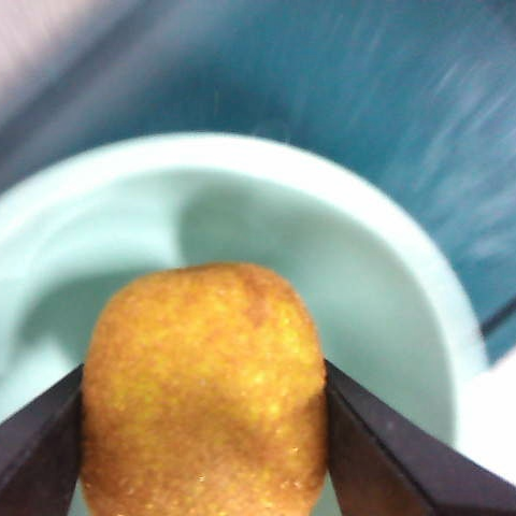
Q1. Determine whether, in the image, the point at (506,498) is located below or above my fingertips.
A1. Below

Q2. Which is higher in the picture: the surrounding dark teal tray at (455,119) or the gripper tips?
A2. The surrounding dark teal tray at (455,119)

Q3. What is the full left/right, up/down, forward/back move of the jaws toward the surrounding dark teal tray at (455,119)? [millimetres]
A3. Right: 81 millimeters; up: 57 millimeters; forward: 62 millimeters

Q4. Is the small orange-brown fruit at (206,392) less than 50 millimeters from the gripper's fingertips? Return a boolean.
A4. True

